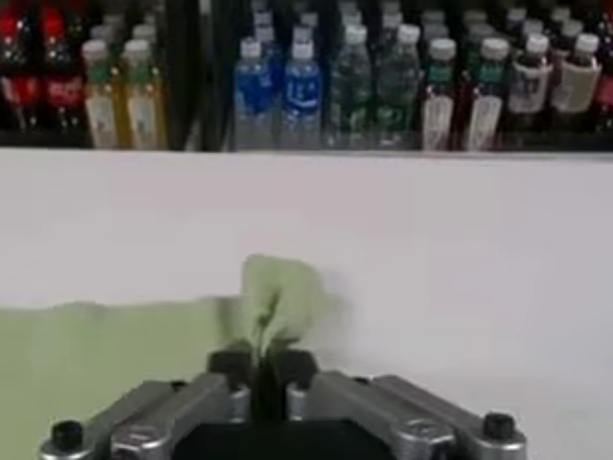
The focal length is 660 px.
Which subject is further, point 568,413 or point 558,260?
point 558,260

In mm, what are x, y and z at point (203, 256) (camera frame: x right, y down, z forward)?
(-44, 11, 275)

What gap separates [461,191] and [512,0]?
97.9 cm

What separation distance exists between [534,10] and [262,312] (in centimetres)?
105.9

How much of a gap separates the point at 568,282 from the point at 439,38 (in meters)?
0.84

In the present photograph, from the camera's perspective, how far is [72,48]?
1027 mm

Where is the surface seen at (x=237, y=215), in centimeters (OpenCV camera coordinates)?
(-3.2, -0.7, 29.9)

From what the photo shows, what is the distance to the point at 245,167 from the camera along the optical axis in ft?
1.08

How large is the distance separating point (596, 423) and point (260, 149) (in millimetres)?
924

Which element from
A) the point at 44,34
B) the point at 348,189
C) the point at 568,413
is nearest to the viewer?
the point at 568,413

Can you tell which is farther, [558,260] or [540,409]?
[558,260]

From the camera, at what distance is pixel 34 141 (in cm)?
109.3

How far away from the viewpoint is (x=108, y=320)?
0.25 metres

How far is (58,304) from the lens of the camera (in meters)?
0.25

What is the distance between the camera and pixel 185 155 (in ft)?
1.10

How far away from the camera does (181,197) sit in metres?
0.31

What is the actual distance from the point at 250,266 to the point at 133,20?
987 millimetres

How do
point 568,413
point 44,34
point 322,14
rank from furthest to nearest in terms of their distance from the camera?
point 322,14
point 44,34
point 568,413

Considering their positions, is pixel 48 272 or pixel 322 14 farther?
pixel 322 14

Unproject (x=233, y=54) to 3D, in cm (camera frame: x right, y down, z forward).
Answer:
(-12.2, -28.5, 106.0)

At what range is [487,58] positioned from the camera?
1.03m

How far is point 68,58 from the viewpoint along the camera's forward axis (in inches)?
40.29

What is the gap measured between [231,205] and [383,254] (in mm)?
75
